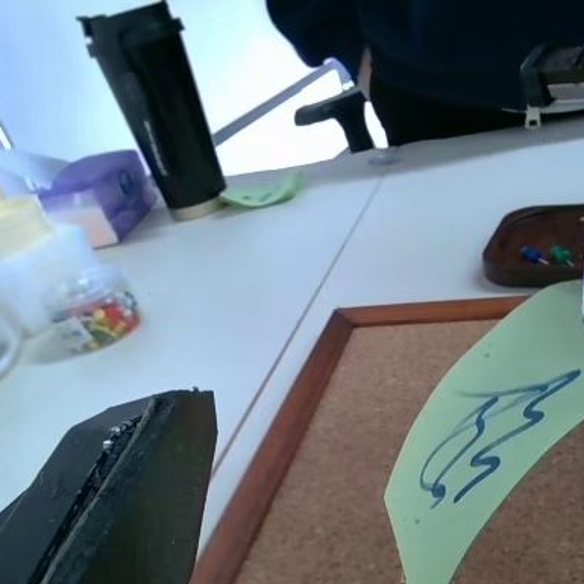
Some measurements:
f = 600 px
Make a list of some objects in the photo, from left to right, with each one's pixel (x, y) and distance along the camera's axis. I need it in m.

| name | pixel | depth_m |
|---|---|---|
| clear plastic jar | [94, 308] | 0.413 |
| purple tissue box | [109, 193] | 0.611 |
| black tumbler | [140, 52] | 0.535 |

